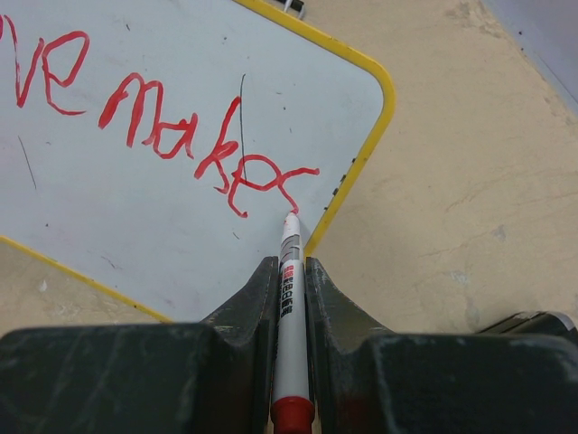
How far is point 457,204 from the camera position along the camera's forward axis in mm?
378

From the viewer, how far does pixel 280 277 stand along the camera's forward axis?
0.130 metres

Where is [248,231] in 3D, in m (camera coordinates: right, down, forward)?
(-0.027, 0.005, 0.205)

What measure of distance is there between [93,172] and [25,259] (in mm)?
186

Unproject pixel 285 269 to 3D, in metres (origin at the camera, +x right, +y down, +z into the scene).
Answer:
(-0.004, 0.018, 0.133)

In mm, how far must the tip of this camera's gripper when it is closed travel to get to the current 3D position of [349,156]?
65

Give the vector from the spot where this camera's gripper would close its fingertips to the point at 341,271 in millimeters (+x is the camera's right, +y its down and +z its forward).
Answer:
(46, 30, 199)

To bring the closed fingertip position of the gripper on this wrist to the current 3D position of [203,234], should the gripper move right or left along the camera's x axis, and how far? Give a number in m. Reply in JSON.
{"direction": "left", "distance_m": 0.054}

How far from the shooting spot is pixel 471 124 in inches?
15.92

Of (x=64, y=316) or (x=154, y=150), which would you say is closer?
(x=154, y=150)

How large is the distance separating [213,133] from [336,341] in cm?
14.4

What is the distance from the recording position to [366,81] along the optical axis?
161 millimetres

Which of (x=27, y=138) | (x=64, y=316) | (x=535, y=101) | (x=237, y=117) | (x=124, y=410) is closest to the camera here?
(x=124, y=410)

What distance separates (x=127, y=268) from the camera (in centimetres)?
23.2

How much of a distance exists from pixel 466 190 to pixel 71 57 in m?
0.365

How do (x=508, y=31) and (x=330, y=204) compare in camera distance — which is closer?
(x=330, y=204)

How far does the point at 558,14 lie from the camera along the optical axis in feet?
1.381

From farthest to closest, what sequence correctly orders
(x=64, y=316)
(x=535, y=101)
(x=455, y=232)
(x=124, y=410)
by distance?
(x=535, y=101), (x=455, y=232), (x=64, y=316), (x=124, y=410)

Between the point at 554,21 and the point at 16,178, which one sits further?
the point at 554,21

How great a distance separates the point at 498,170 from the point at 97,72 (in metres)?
0.390

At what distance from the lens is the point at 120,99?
0.185 metres

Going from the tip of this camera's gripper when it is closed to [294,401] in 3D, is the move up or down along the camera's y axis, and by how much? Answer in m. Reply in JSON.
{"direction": "down", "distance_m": 0.022}

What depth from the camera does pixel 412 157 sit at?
386 millimetres

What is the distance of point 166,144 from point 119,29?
5.8 centimetres

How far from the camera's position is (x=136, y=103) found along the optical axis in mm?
185

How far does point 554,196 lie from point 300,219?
1.144 ft

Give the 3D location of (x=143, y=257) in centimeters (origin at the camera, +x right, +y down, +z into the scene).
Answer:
(-9.8, 2.2, 22.6)
